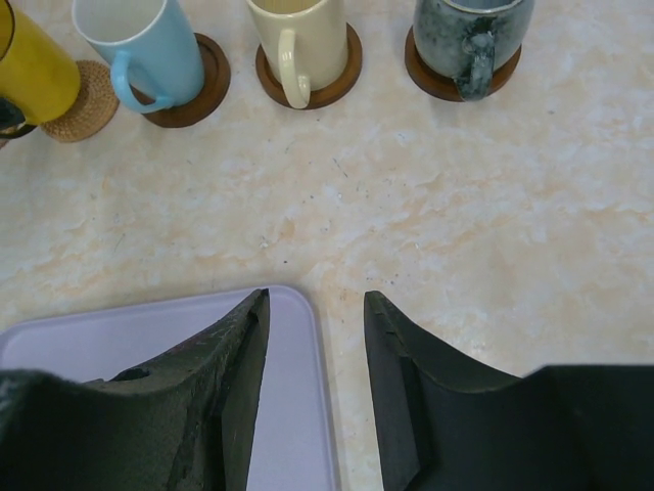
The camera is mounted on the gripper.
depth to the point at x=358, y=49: 39.8 centimetres
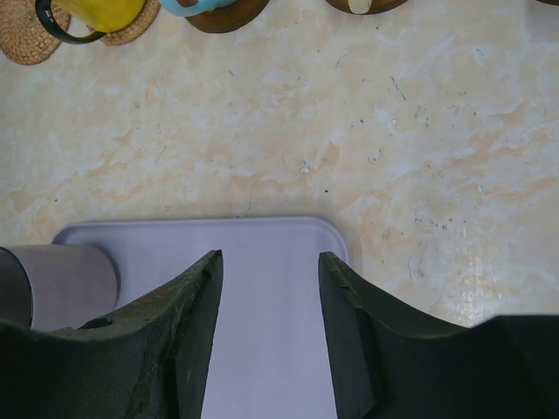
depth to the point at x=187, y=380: 9.0 centimetres
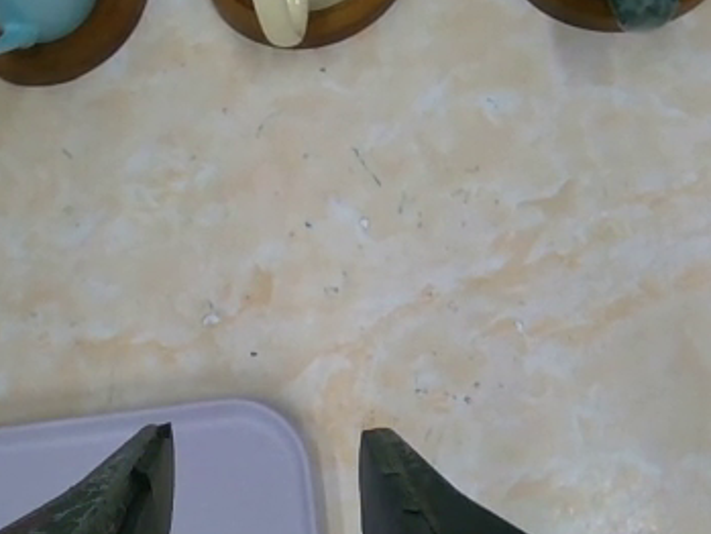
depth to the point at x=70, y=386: 36.2 centimetres
